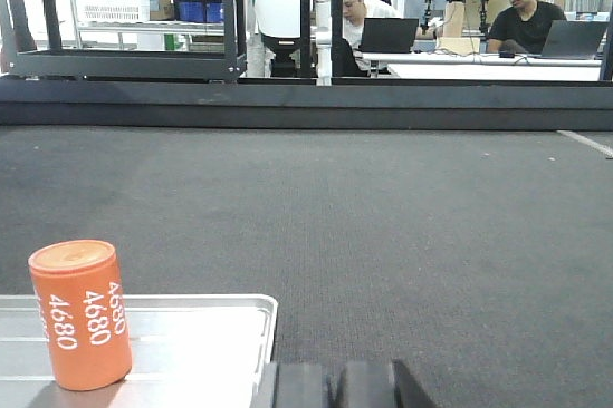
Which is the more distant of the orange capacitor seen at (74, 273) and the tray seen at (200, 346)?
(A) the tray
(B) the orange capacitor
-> A
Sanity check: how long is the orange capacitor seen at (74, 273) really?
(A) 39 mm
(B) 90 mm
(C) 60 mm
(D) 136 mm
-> B
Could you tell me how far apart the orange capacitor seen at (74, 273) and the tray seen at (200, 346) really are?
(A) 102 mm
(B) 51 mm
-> A
